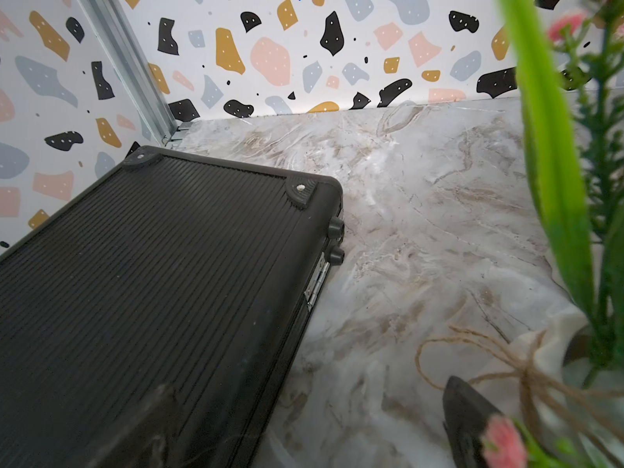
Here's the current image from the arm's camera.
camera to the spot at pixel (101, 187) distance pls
0.216 meters

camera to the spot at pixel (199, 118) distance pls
0.444 meters

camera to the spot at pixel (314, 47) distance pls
0.366 meters

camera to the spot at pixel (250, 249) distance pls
0.160 meters

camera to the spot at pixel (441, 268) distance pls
0.204 meters

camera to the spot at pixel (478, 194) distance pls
0.250 meters

